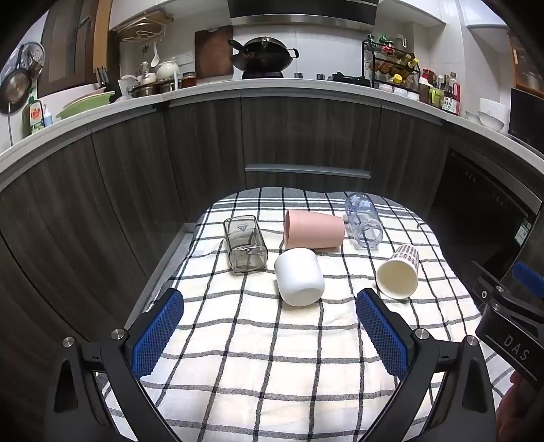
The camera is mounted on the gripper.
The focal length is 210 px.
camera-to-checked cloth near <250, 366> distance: 9 in
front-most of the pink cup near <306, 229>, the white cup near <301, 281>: the white cup
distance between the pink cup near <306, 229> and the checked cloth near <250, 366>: 9 in
